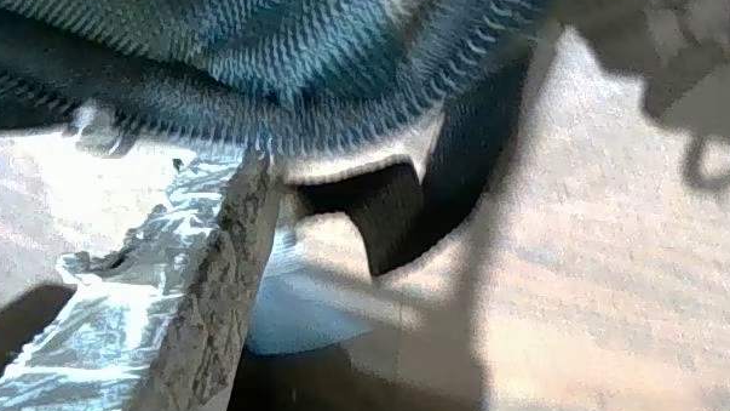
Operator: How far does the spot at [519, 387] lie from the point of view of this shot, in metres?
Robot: around 0.362 m
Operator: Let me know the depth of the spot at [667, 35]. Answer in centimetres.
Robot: around 25.5 cm
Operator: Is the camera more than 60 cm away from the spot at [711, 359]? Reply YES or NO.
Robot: NO
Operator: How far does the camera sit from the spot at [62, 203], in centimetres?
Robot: around 42.7 cm
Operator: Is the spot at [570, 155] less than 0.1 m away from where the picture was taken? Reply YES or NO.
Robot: NO
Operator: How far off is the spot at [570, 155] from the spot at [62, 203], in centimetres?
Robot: around 26.5 cm
